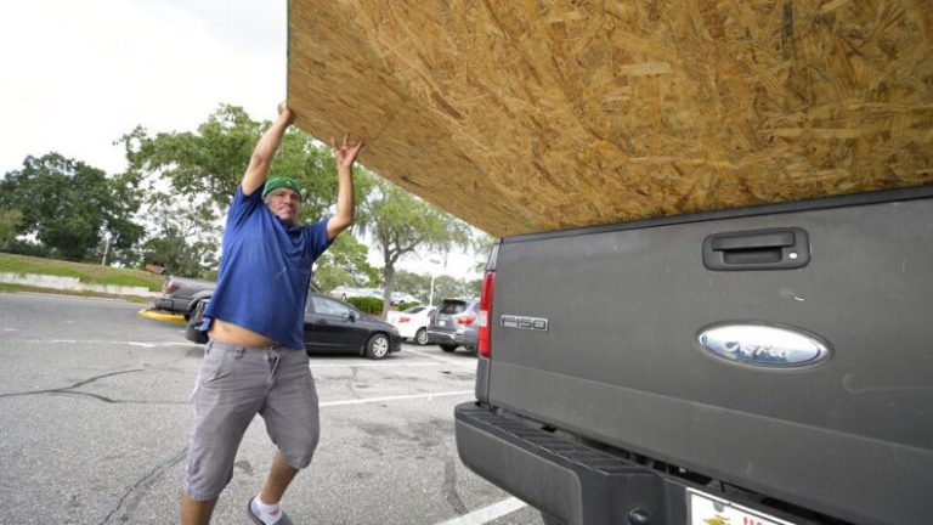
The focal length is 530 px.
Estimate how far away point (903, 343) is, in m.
1.326
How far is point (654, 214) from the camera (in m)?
1.864
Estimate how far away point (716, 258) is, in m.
1.664
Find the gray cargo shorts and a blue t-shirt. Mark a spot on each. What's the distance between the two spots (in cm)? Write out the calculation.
Gray cargo shorts: pixel (238, 405), depth ≈ 229.4 cm
Blue t-shirt: pixel (265, 271), depth ≈ 245.8 cm
Offset in the image plane ≈ 57.7 cm
Depth offset = 245.8 - 229.4 = 16.4 cm
Straight-line distance = sqrt(offset in the image plane^2 + depth offset^2) = sqrt(57.7^2 + 16.4^2) = 60.0 cm
